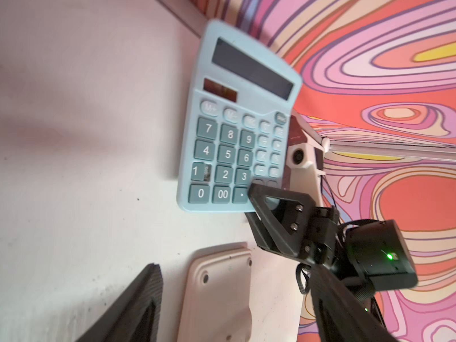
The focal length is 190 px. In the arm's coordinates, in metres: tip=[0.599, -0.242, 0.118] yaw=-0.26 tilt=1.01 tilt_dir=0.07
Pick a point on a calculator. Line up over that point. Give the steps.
Calculator: at (245, 86)
Going straight down, the gripper lands at: (138, 222)
Offset right in the image ≈ 0.089 m
Offset up in the image ≈ 0.104 m
Image right, in the arm's axes = (cos(yaw), sin(yaw)) = (cos(-0.26), sin(-0.26)) = (0.966, -0.257)
Image up, in the arm's axes = (-sin(yaw), cos(yaw)) = (0.257, 0.966)
Move = offset right · image right + offset up · image up = 0.089 · (0.966, -0.257) + 0.104 · (0.257, 0.966) = (0.113, 0.078) m
New position = tip + move = (0.599, -0.242) + (0.113, 0.078) = (0.712, -0.164) m
Length of the move = √(0.113² + 0.078²) = 0.137 m
Lined up already (within 0.02 m)? 0.137 ≥ 0.02, so no
